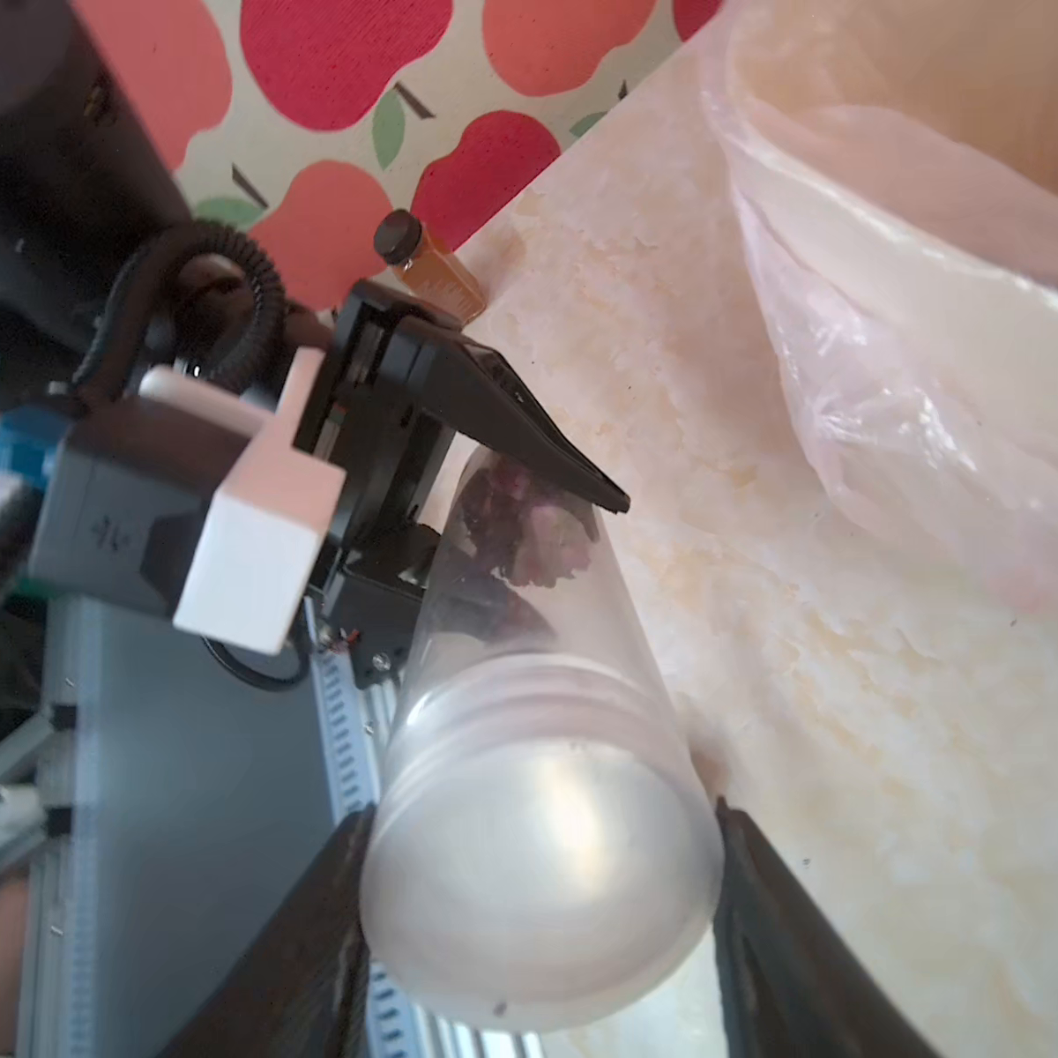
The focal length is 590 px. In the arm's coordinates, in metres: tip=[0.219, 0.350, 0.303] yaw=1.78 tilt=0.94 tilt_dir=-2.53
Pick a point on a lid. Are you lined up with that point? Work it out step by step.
Lid: pixel (541, 861)
Spot straight below the gripper: (787, 791)
Gap right in the picture ≈ 0.004 m
Gap up in the picture ≈ 0.000 m
Picture right, in the arm's axes = (cos(yaw), sin(yaw)) = (cos(1.78), sin(1.78)) = (-0.208, 0.978)
Picture up, in the arm's axes = (-sin(yaw), cos(yaw)) = (-0.978, -0.208)
Move = gap right × picture right + gap up × picture up = 0.004 × (-0.208, 0.978) + 0.000 × (-0.978, -0.208) = (-0.001, 0.004) m
Goal = tip + move = (0.219, 0.350) + (-0.001, 0.004) = (0.218, 0.354) m
Length of the move = √((-0.001)² + 0.004²) = 0.004 m
Lined up (within 0.02 m)? 0.004 < 0.02, so yes
